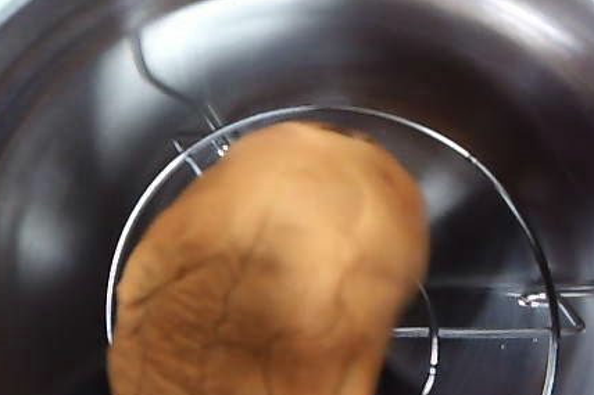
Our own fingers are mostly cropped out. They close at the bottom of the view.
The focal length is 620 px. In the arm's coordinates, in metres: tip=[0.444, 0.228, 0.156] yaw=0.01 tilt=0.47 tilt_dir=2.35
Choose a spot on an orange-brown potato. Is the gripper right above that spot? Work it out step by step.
Orange-brown potato: at (258, 351)
Where the gripper would land: (246, 386)
Error right in the picture ≈ 0.010 m
Error up in the picture ≈ 0.013 m
Picture right, in the arm's axes = (cos(yaw), sin(yaw)) = (cos(0.01), sin(0.01)) = (1.000, 0.010)
Picture up, in the arm's axes = (-sin(yaw), cos(yaw)) = (-0.010, 1.000)
Move = error right × picture right + error up × picture up = 0.010 × (1.000, 0.010) + 0.013 × (-0.010, 1.000) = (0.010, 0.013) m
Goal = tip + move = (0.444, 0.228) + (0.010, 0.013) = (0.454, 0.241) m
Distance to move = √(0.010² + 0.013²) = 0.016 m
Lined up (within 0.02 m)? 0.016 < 0.02, so yes
